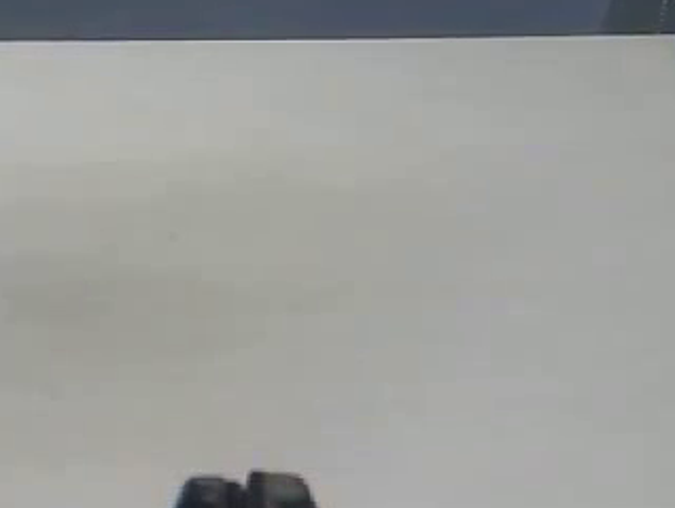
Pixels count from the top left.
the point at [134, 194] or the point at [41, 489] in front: the point at [41, 489]
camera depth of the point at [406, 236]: 0.500 m
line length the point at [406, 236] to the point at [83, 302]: 0.156 m
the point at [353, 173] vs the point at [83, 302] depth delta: 0.111 m
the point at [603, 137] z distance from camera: 0.600 m
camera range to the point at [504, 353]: 0.431 m
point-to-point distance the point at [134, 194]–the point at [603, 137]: 0.265 m
